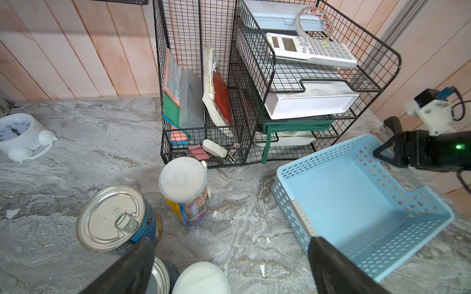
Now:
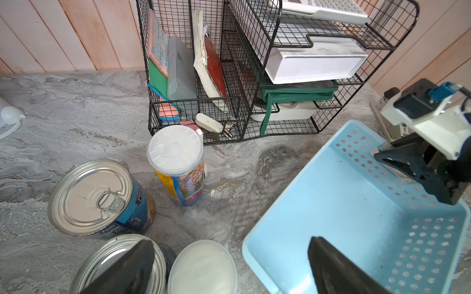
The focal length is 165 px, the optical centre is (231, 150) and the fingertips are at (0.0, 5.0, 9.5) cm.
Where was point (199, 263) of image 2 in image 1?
[198, 282]
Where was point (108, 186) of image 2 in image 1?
[125, 208]
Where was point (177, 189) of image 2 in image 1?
[183, 212]
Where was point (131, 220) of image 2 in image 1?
[142, 238]
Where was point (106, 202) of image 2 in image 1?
[122, 222]
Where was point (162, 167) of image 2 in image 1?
[171, 195]
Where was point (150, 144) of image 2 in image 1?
[161, 173]
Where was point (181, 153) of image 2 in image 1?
[187, 182]
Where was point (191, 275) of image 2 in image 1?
[190, 293]
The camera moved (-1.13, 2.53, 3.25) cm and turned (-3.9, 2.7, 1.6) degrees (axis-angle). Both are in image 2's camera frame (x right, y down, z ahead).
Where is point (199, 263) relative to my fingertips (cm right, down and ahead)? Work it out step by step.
In image 1: (198, 282)
Lens distortion: small
Without the rotation = (198, 282) rotated by (3.9, -2.7, -1.6) degrees = (195, 267)
Shift in x = 195 − 199 = -4 px, too small to triangulate
Depth by eye ≈ 16.0 cm
Right of the camera ≈ -3.1 cm
Down from the camera ≈ 10.2 cm
From the fingertips = (right, down, depth) − fingertips = (-3.1, 10.2, 16.0) − (0.0, 5.0, 9.5) = (-3.1, 5.2, 6.5) cm
Would the fingertips close on that exact spot? no
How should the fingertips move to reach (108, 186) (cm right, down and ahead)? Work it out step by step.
In image 1: (125, 208)
Lens distortion: small, but non-square pixels can throw off triangulation
Depth by eye ≈ 20.3 cm
Right of the camera ≈ -15.1 cm
Down from the camera ≈ 4.1 cm
From the fingertips = (right, down, depth) − fingertips = (-15.1, 4.1, 20.3) − (0.0, 5.0, 9.5) = (-15.1, -0.9, 10.8) cm
Would the fingertips close on that exact spot? no
